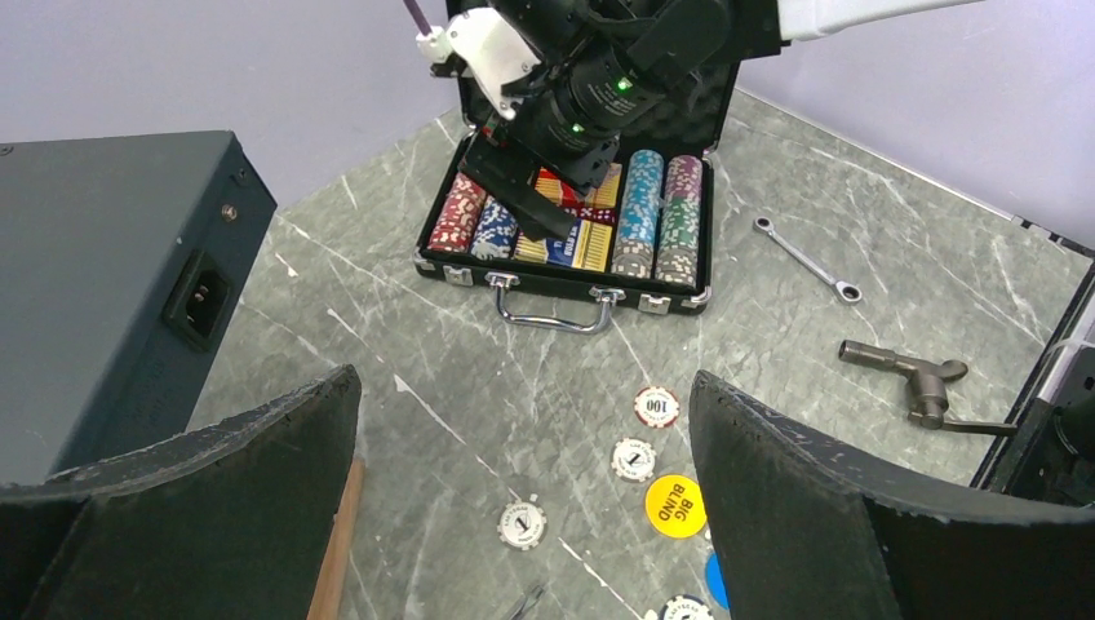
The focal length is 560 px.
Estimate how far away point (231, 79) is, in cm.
53.1
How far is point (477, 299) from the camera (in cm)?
57.7
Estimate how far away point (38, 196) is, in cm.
21.4
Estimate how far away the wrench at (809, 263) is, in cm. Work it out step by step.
True size ≈ 13.7 cm
Edge pixels: (754, 221), (859, 301)
Size in pixels = √((859 − 754)² + (301 − 221)²) = 132 px
Distance = focal length × true size ÷ size in pixels = 560 × 13.7 ÷ 132 = 58.1 cm
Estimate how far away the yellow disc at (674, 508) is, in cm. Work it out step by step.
True size ≈ 4.9 cm
Edge pixels: (666, 475), (682, 538)
Size in pixels = √((682 − 666)² + (538 − 475)²) = 65 px
Distance = focal length × true size ÷ size in pixels = 560 × 4.9 ÷ 65 = 42.2 cm
